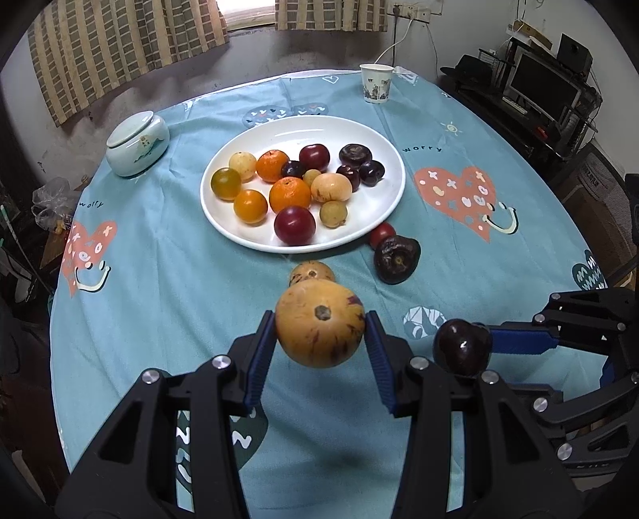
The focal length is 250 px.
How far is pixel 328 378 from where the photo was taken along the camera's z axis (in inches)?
7.48

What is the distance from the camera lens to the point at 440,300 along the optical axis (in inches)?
8.90

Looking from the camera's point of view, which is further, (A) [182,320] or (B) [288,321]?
(A) [182,320]

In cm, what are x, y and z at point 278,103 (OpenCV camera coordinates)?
(-8.4, -30.9, 43.3)

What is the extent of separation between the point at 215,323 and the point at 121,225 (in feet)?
0.759

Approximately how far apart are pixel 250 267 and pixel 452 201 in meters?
0.268

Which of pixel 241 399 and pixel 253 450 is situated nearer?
pixel 241 399

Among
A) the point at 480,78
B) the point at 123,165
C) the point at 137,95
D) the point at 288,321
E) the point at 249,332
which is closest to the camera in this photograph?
the point at 288,321

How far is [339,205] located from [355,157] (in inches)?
3.65

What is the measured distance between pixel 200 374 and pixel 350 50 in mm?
1247

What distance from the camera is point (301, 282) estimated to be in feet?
0.395

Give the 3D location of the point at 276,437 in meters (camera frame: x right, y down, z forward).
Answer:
(-0.036, 0.153, 0.159)

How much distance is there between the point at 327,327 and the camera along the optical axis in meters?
0.104

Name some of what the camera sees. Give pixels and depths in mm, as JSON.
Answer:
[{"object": "white plate", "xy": [363, 209], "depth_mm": 274}, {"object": "lidded ceramic jar", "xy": [137, 143], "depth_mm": 299}, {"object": "table", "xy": [159, 300], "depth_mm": 222}, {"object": "paper cup", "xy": [375, 82], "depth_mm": 402}]

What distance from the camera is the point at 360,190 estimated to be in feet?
0.956

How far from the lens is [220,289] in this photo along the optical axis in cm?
23.4

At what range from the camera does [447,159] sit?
0.338 meters

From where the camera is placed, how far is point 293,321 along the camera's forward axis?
10.6 centimetres
